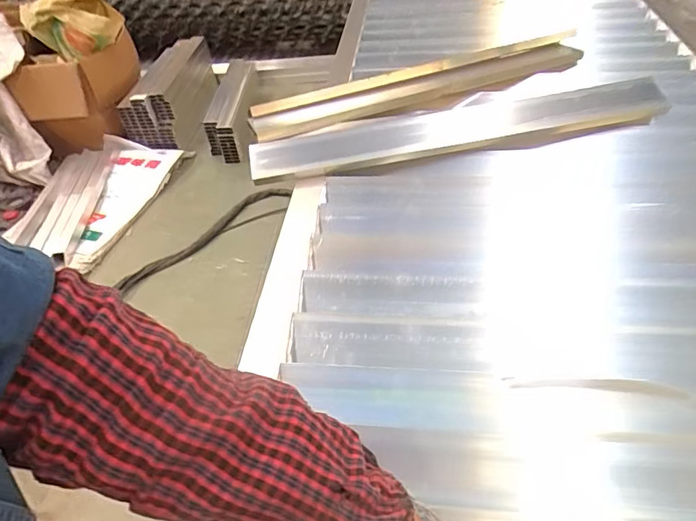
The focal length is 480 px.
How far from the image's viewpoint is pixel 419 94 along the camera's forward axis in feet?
3.150

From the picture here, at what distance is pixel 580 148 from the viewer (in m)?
0.845

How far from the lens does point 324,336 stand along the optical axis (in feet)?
2.053

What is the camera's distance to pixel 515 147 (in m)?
0.860

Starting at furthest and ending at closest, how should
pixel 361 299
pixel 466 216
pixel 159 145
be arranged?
pixel 159 145
pixel 466 216
pixel 361 299

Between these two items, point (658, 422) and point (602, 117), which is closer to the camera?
point (658, 422)

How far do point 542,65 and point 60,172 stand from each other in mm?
2206

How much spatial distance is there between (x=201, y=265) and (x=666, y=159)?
1536 mm

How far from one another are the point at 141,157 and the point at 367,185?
1824 millimetres

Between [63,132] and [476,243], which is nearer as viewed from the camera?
[476,243]

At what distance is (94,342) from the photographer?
0.949 feet

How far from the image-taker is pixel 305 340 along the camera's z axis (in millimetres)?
627

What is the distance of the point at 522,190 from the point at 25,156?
2.309 metres

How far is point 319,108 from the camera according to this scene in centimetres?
97.8

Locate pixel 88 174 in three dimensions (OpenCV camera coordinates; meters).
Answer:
(-1.225, -0.404, 2.280)

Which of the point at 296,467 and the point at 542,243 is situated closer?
the point at 296,467

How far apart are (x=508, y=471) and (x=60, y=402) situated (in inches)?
16.19

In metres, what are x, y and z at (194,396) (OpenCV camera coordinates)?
(-0.100, 0.088, 0.313)

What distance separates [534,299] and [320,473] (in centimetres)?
43.4

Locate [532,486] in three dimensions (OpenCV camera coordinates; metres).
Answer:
(0.182, 0.223, 0.476)

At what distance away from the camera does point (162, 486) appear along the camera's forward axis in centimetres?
29.6

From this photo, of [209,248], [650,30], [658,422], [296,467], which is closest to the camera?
[296,467]

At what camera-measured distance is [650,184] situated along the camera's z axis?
76.7 cm
